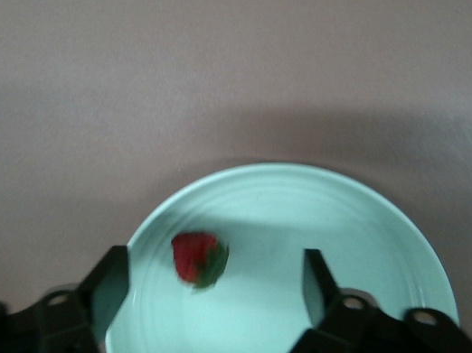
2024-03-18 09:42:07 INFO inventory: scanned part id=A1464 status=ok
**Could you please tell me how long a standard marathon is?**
About 42.2 kilometres

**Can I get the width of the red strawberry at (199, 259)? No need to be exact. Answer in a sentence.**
I'd put it at 31 millimetres.

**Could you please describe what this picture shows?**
A red strawberry with a green leafy top sits on a pale turquoise plate on a grey-brown surface, with two dark gripper fingers at the lower edge.

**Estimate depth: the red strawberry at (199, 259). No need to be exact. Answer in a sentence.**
I'd say 199 millimetres.

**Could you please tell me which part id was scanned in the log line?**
A1464

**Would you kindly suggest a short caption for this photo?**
Strawberry on a turquoise plate

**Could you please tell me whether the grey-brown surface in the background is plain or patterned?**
The grey-brown surface looks plain, with only soft shading and shadow on it.

